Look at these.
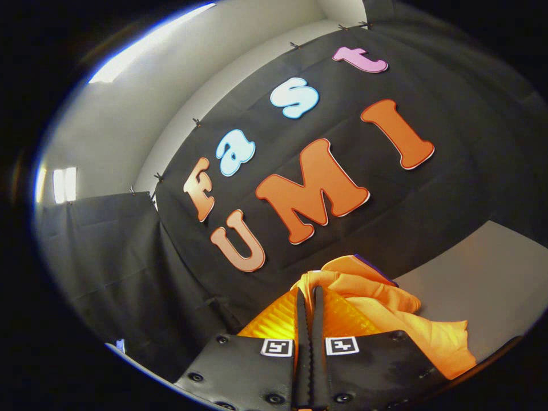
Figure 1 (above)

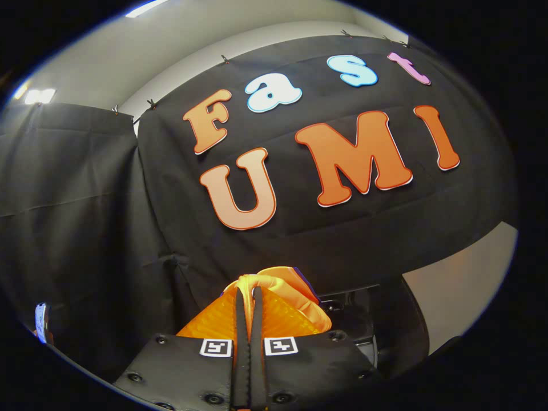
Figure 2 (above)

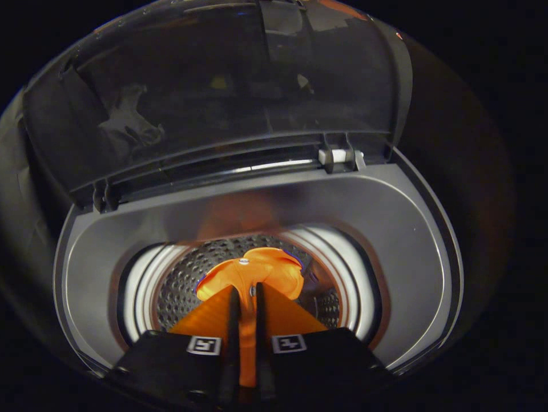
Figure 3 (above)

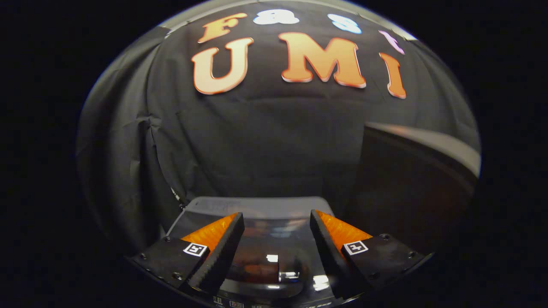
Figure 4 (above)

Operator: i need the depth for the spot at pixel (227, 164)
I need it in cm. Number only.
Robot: 66.4
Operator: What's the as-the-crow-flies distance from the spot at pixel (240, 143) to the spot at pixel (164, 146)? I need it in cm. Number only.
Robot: 44.0
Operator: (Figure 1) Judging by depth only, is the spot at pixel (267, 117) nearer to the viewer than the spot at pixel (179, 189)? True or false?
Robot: True.
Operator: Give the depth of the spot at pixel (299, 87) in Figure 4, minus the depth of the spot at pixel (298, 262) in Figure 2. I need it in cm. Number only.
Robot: -22.6
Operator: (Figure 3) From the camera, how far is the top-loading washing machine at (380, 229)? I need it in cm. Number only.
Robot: 14.9
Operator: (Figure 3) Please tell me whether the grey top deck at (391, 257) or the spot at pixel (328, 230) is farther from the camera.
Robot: spot at pixel (328, 230)
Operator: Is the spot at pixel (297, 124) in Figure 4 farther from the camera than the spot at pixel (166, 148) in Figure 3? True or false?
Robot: True.
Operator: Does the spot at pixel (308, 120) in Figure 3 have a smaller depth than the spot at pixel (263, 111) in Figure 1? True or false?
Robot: True.
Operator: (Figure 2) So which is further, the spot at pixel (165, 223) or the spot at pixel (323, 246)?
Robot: spot at pixel (165, 223)
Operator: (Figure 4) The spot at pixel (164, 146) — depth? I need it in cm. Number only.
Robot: 56.8
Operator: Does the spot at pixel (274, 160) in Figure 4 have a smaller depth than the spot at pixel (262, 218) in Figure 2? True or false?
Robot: True.
